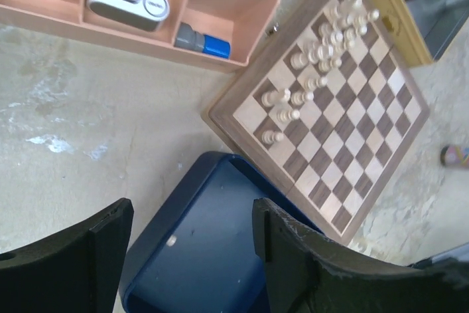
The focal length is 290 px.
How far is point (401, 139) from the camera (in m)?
0.441
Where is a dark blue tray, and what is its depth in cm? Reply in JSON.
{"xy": [198, 276], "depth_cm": 34.0}
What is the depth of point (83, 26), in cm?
23.5
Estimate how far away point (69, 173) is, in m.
0.276
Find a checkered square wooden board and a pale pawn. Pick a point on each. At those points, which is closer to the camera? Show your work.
Checkered square wooden board: pixel (332, 163), depth: about 38.3 cm
Pale pawn: pixel (272, 137), depth: about 33.2 cm
Comparison: 33.2 < 38.3
Closer to the camera: pale pawn
